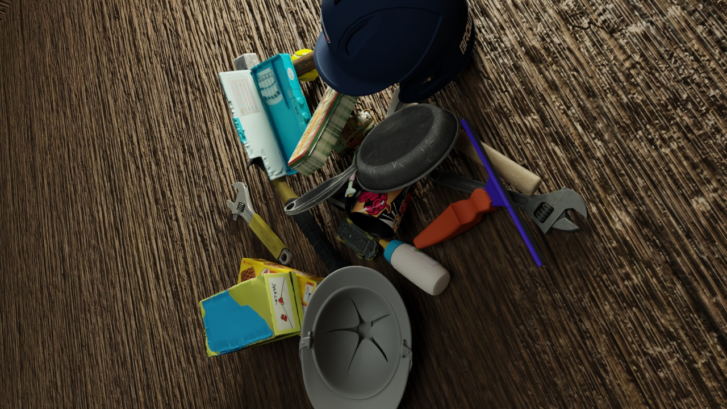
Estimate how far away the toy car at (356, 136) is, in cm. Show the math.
Edge pixels: (370, 111), (336, 154)
Real size across the line of sight ≈ 10.5 cm
Apparent size = sqrt((370 - 336)^2 + (154 - 111)^2) = 55 px
Focal length ≈ 520 px
Depth = focal length * real size / apparent size = 520 * 10.5 / 55 = 99.3 cm
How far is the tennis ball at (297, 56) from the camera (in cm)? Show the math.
Edge pixels: (299, 49), (308, 81)
Real size across the line of sight ≈ 7.0 cm
Apparent size = sqrt((308 - 299)^2 + (81 - 49)^2) = 33 px
Depth = focal length * real size / apparent size = 520 * 7.0 / 33 = 110.3 cm
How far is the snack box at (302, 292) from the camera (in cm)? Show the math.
Edge pixels: (241, 261), (310, 298)
Real size across the line of sight ≈ 15.8 cm
Apparent size = sqrt((310 - 241)^2 + (298 - 261)^2) = 78 px
Depth = focal length * real size / apparent size = 520 * 15.8 / 78 = 105.3 cm
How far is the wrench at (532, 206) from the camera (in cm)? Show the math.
Edge pixels: (432, 180), (584, 199)
Real size across the line of sight ≈ 23.7 cm
Apparent size = sqrt((584 - 432)^2 + (199 - 180)^2) = 153 px
Depth = focal length * real size / apparent size = 520 * 23.7 / 153 = 80.5 cm
